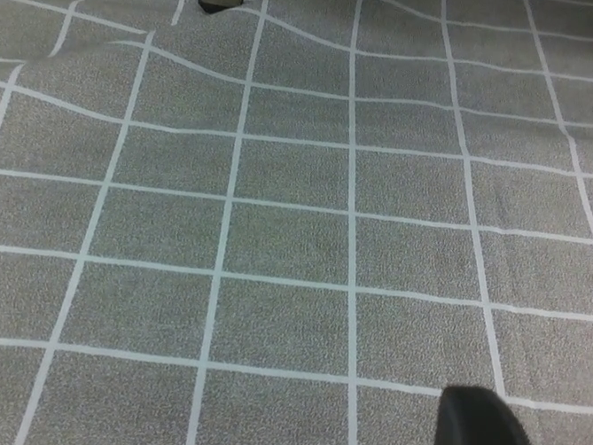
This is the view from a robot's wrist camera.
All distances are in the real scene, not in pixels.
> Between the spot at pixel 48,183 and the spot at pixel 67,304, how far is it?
approximately 67 mm
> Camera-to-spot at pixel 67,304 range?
approximately 276 mm
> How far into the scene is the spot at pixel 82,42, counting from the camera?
approximately 411 mm
